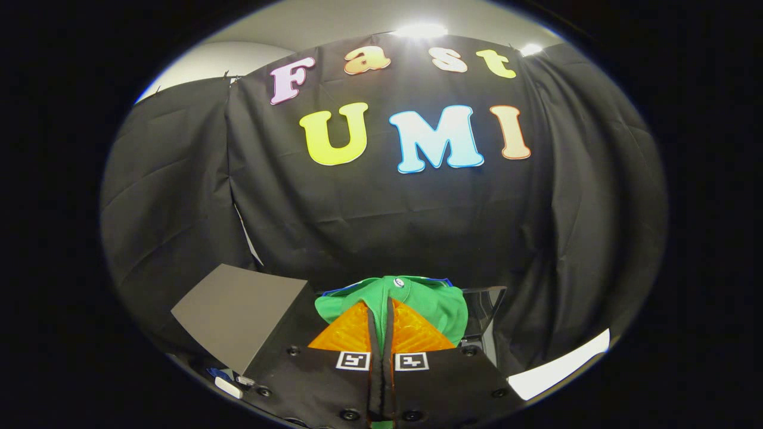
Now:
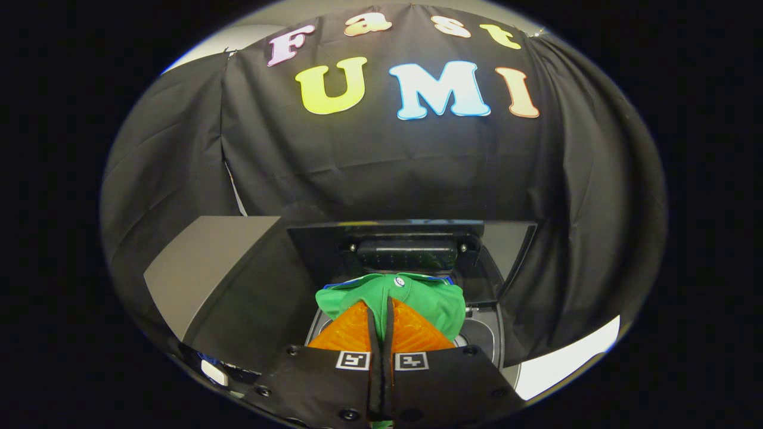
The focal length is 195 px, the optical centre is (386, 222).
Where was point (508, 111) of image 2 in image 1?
[501, 155]
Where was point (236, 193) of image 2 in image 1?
[247, 236]
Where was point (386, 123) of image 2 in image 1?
[387, 176]
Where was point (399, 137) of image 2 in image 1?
[400, 191]
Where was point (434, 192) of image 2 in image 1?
[433, 240]
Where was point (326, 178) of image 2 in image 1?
[333, 227]
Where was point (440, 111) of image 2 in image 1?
[437, 163]
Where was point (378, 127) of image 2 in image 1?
[380, 180]
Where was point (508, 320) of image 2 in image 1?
[503, 342]
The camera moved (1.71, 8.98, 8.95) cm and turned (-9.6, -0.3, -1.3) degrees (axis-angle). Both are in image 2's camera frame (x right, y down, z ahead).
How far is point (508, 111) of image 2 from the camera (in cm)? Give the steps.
Match in image 1: (501, 155)
Lens distortion: too large to triangulate
Estimated depth ≈ 54.2 cm
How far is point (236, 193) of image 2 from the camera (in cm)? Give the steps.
Match in image 1: (247, 236)
Lens distortion: too large to triangulate
Estimated depth ≈ 78.2 cm
